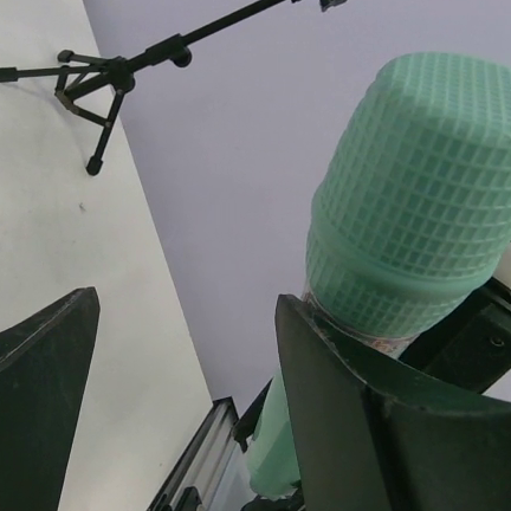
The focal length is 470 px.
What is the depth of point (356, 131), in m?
0.096
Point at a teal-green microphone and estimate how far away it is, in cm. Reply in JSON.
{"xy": [440, 166], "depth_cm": 8.5}
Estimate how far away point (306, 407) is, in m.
0.107
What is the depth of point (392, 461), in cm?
6.0
